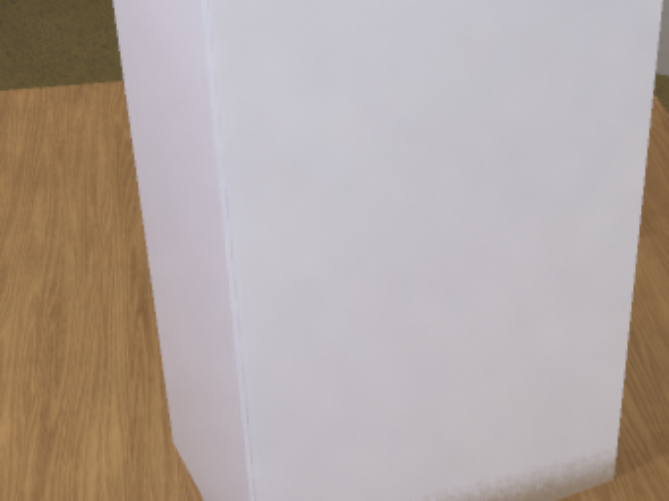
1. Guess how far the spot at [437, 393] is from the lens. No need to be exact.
Roughly 0.88 m.
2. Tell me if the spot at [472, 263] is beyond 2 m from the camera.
No
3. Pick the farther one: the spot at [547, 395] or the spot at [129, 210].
the spot at [129, 210]
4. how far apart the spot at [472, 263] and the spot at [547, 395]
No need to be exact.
It comes to 0.14 m.
